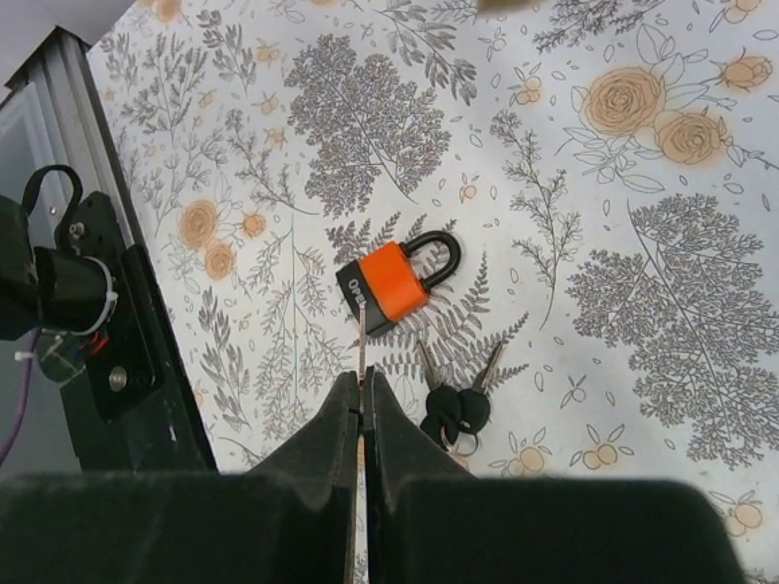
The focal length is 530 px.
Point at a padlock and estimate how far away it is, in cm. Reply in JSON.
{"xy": [382, 282], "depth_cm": 30.6}
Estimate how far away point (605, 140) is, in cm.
28.3
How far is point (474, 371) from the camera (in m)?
0.296
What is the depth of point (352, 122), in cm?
36.0
